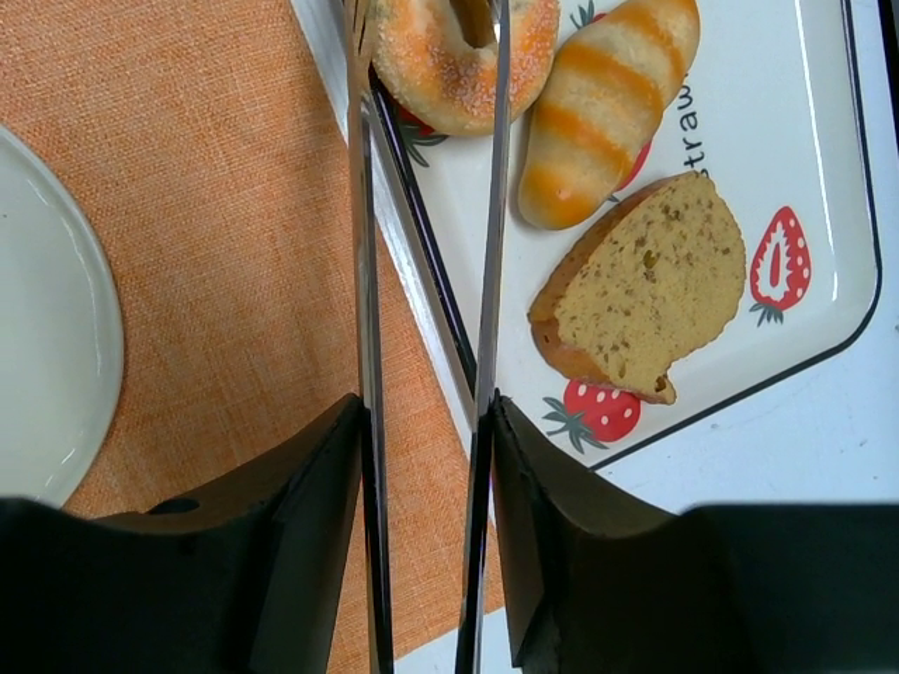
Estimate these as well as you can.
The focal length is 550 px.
the bagel near 436,49 less than 20 cm from the end effector fingertips
True or false?
true
Say how far the tool tip is from the plate near 61,333. Round it. Tell me briefly.
The gap from the gripper tips to the plate near 61,333 is around 16 cm.
